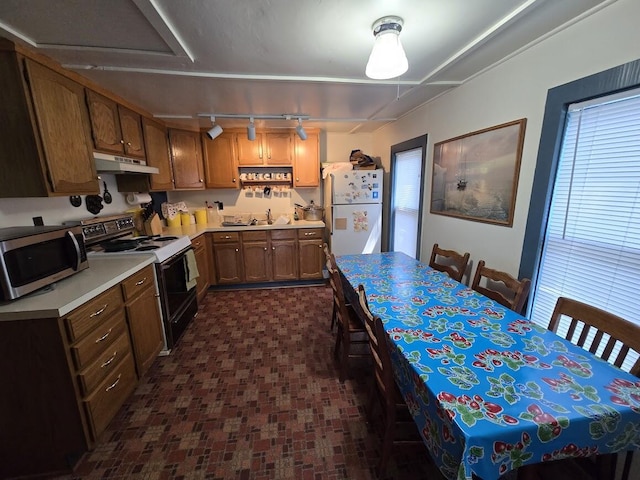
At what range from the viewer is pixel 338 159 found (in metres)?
4.24

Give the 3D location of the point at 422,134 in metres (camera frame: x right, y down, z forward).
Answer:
(1.14, -1.17, 2.85)

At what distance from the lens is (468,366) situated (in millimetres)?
1022

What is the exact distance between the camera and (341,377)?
6.53 feet

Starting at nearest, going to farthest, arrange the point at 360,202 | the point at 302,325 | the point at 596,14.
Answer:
the point at 596,14
the point at 302,325
the point at 360,202

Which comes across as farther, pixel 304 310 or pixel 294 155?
pixel 294 155

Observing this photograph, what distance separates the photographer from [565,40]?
1.44m

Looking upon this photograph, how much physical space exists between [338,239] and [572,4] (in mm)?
2887

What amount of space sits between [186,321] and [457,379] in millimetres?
2594

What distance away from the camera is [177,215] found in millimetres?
3625

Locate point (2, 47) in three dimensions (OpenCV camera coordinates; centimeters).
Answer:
(-169, -103, 137)

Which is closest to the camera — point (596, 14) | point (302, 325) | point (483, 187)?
point (596, 14)

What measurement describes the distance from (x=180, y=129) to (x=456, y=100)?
3250 millimetres

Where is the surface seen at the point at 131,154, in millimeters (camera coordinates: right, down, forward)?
(-1849, -839, 2518)

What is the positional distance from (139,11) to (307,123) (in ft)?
7.83

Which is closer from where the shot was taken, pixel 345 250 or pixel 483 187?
pixel 483 187

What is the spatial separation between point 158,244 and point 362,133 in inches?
133

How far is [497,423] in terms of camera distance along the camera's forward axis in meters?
0.77

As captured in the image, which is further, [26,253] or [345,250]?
[345,250]

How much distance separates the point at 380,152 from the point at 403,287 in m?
2.76

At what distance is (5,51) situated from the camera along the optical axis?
4.55 ft

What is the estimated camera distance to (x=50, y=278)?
1434 millimetres

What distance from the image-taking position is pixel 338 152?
4219mm
